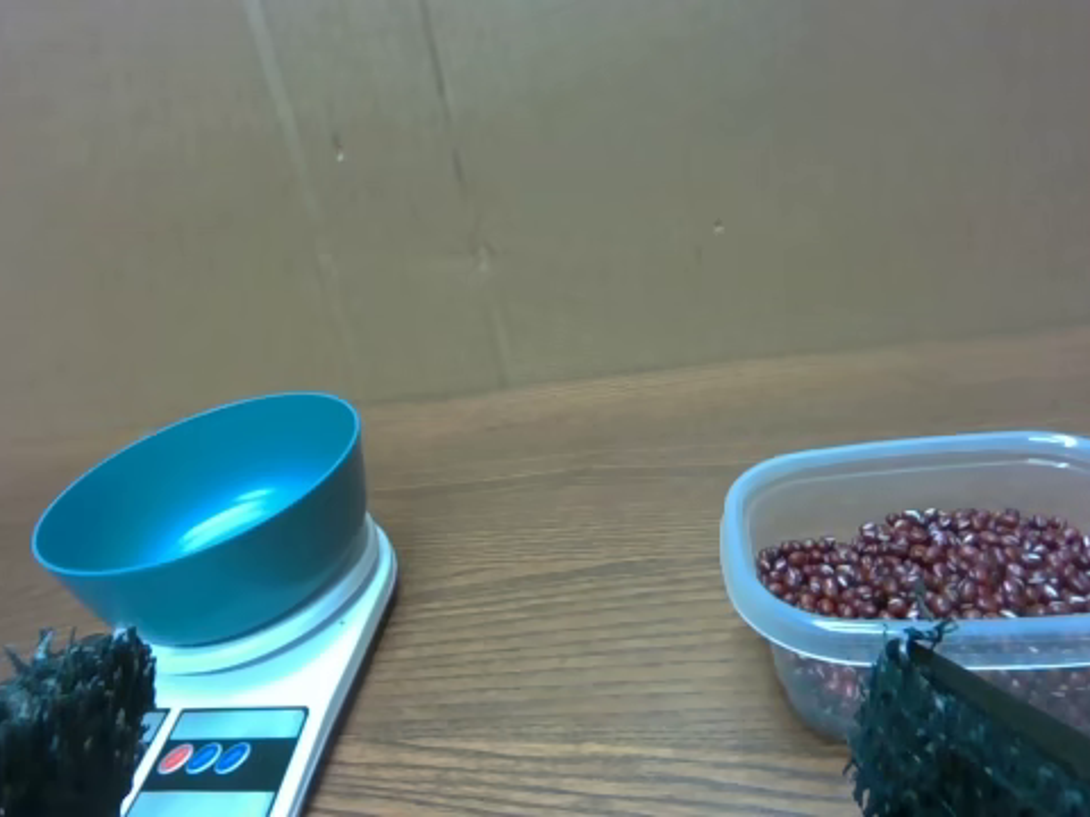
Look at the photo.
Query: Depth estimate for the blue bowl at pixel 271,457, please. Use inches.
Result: The range from the camera to the blue bowl at pixel 271,457 is 17.9 inches.
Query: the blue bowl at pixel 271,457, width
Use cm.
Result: Edge to edge, the blue bowl at pixel 271,457 spans 13.8 centimetres.
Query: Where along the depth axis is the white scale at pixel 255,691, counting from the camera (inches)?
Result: Along the camera's viewing axis, the white scale at pixel 255,691 is 13.5 inches out.
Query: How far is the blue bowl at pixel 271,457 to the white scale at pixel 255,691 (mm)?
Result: The 3D distance between the blue bowl at pixel 271,457 and the white scale at pixel 255,691 comes to 154 millimetres.
